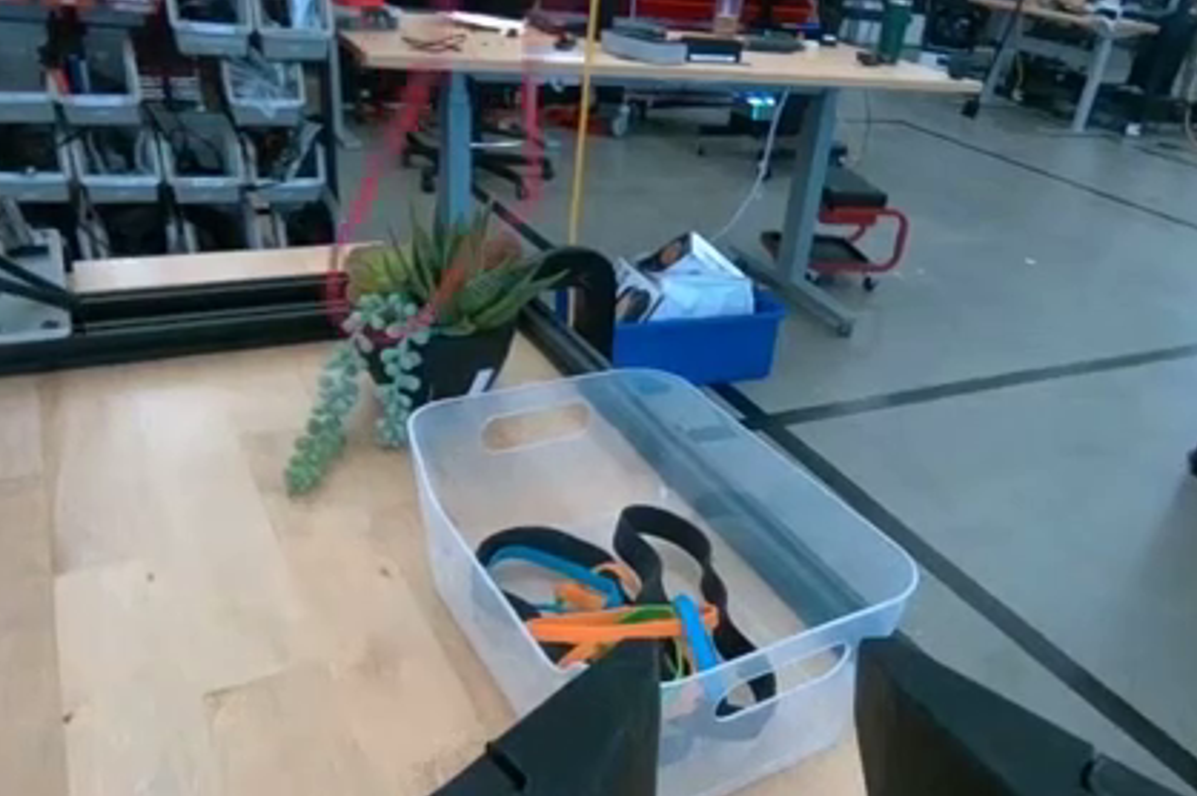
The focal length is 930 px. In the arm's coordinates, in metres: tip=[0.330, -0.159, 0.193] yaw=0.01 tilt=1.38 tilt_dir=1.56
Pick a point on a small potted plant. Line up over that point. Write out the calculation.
Small potted plant: pixel (445, 284)
Going straight down, the gripper lands: below the image
Gap right in the image: about -0.121 m
Gap up in the image: about 0.416 m
Image right, in the arm's axes = (cos(yaw), sin(yaw)) = (cos(0.01), sin(0.01)) = (1.000, 0.010)
Image up, in the arm's axes = (-sin(yaw), cos(yaw)) = (-0.010, 1.000)
Move = gap right * image right + gap up * image up = -0.121 * (1.000, 0.010) + 0.416 * (-0.010, 1.000) = (-0.125, 0.415) m
New position = tip + move = (0.330, -0.159) + (-0.125, 0.415) = (0.205, 0.256) m
Length of the move = sqrt((-0.125)^2 + 0.415^2) = 0.433 m
Lined up before moving (within 0.02 m)? 0.433 >= 0.02, so no
